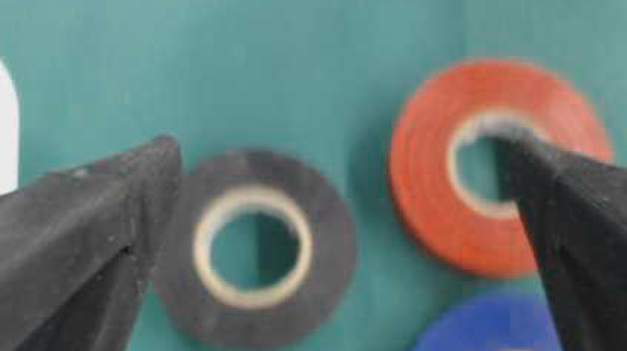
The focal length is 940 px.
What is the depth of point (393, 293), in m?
0.322
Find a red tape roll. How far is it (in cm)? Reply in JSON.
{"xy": [478, 98], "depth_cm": 32.5}
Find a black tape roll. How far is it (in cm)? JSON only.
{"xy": [233, 185], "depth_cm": 31.3}
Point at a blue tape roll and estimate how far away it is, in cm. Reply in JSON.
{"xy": [494, 333], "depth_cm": 30.2}
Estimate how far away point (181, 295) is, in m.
0.302
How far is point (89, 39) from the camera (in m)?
0.345
